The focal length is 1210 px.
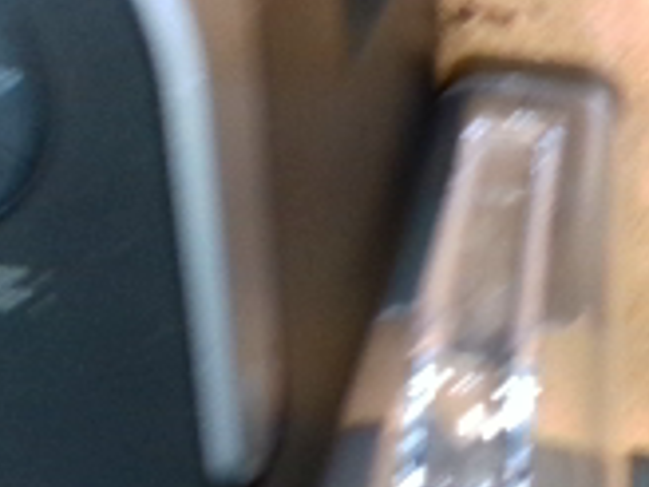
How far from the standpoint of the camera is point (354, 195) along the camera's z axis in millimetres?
323

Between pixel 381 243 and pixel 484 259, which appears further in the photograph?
pixel 381 243

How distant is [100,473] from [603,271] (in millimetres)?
182

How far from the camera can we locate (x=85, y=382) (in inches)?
9.11

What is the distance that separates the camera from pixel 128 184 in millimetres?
204

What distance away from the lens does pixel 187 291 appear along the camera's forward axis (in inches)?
8.46

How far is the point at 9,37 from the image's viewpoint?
0.194 meters

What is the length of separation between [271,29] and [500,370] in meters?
0.091

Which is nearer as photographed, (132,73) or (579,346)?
(132,73)

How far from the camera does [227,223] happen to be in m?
0.216

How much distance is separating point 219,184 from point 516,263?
0.346ft

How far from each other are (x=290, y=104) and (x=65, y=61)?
0.066 m

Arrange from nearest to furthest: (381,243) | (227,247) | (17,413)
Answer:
(227,247) → (17,413) → (381,243)

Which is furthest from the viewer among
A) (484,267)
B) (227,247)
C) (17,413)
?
(484,267)

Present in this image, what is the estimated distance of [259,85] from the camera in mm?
225

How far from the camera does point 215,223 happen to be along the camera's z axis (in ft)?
0.691

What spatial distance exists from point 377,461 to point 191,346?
0.278 ft

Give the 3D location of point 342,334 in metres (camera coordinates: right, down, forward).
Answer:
(0.005, 0.024, 0.316)

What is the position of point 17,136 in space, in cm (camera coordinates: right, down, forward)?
(-5.0, -1.8, 20.4)

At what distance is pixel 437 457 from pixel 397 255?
0.127 meters

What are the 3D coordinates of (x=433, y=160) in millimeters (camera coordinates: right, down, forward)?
(40, -30, 440)

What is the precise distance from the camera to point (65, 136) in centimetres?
20.2

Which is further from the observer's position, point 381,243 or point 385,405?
point 381,243
